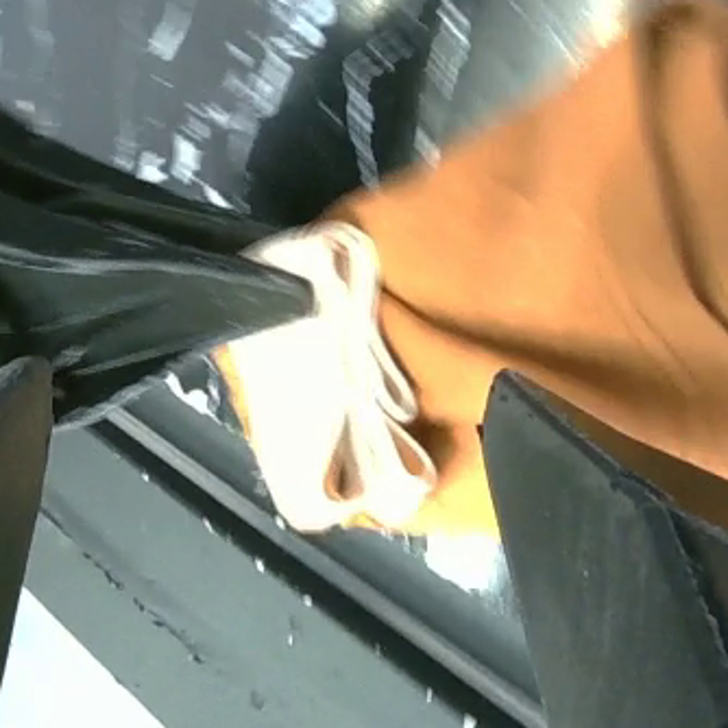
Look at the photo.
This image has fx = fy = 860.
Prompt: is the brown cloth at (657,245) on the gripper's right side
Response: yes

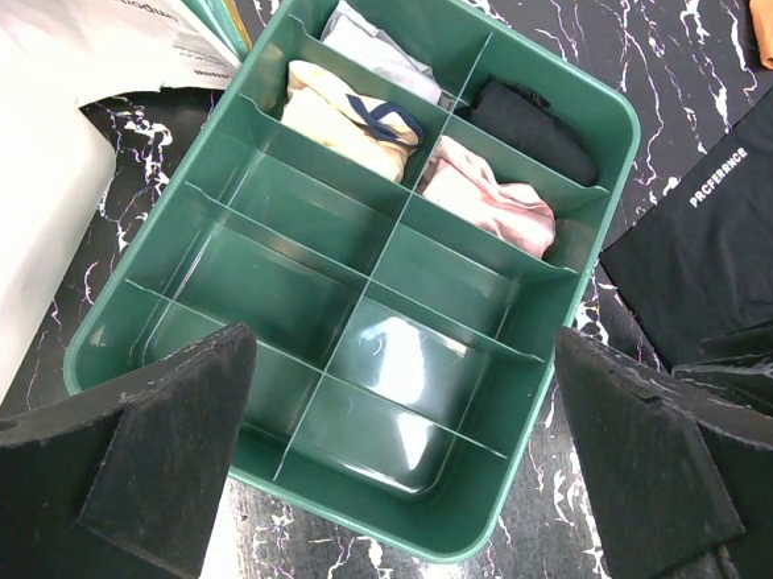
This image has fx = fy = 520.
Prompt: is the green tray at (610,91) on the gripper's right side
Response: yes

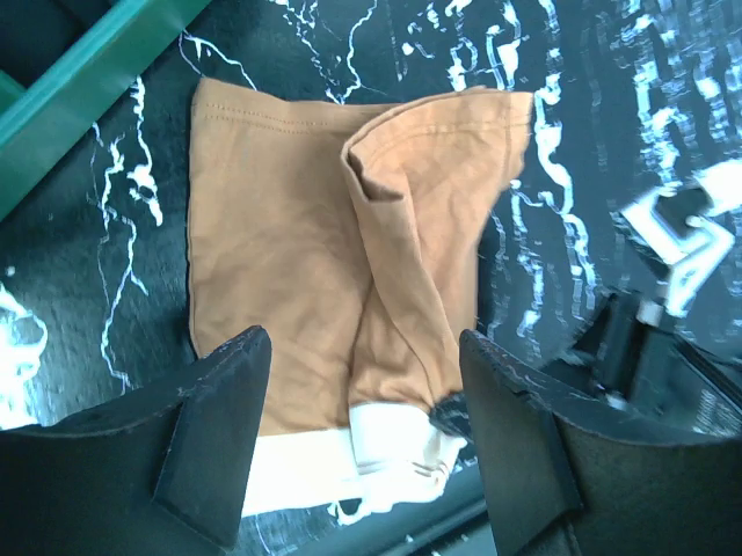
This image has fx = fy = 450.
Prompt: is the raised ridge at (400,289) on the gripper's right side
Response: yes

